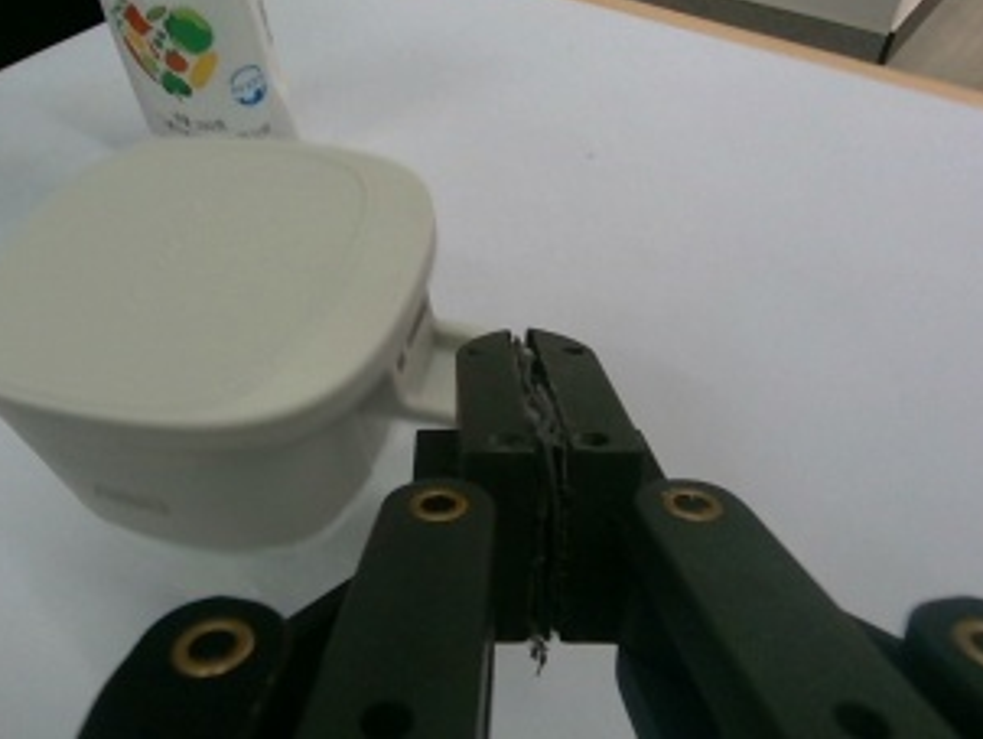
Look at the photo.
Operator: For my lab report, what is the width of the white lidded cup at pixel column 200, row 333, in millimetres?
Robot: 92 millimetres
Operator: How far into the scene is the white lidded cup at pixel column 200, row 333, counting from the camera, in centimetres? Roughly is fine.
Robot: 12 centimetres
